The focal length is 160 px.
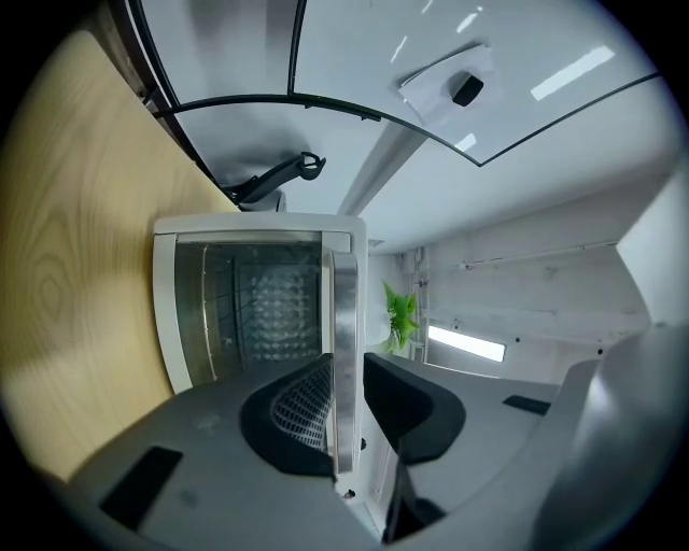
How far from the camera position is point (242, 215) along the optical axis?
14.7cm

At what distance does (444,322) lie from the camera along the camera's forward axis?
8.349ft

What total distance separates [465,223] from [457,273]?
990 mm

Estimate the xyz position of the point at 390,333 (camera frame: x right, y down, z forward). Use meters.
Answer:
(0.061, 0.084, 0.221)

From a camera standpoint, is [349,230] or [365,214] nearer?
[349,230]

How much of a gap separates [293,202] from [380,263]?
230.8 centimetres

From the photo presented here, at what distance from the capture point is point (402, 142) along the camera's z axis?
0.817m

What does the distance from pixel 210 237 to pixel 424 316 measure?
3.226 metres

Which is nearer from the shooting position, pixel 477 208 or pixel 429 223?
pixel 477 208

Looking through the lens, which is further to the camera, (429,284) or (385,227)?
(429,284)

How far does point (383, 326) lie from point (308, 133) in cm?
109.5

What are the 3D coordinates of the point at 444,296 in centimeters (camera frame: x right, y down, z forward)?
(167.0, 37.5, 255.8)

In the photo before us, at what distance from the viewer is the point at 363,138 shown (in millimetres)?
814

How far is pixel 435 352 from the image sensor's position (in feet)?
9.001

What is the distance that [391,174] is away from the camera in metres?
0.981

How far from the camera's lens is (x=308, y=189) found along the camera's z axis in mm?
1375

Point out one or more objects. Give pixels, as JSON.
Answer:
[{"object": "door handle", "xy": [343, 312]}]

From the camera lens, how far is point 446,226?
179.3 cm
